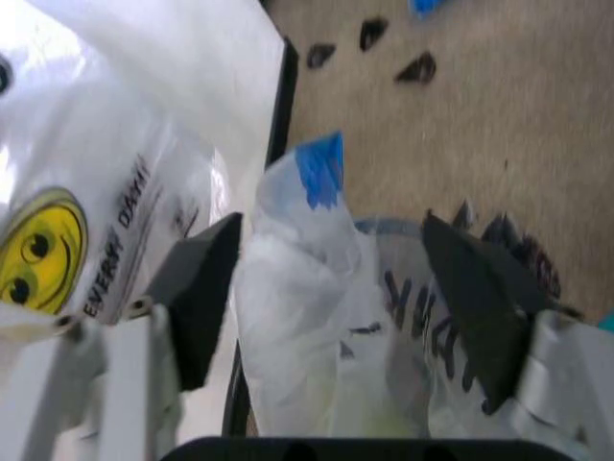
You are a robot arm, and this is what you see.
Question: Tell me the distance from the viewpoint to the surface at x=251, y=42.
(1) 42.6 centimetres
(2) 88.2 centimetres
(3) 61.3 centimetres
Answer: 3

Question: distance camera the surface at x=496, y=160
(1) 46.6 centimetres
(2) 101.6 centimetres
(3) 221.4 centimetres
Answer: 1

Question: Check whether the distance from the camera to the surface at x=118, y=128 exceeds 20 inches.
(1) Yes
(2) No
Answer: 2

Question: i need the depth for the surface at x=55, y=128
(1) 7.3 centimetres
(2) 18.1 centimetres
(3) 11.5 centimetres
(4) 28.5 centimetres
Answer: 4

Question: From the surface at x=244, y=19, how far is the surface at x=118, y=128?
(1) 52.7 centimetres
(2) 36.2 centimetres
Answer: 2

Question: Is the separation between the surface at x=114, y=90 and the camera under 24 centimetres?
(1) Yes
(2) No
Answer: 2

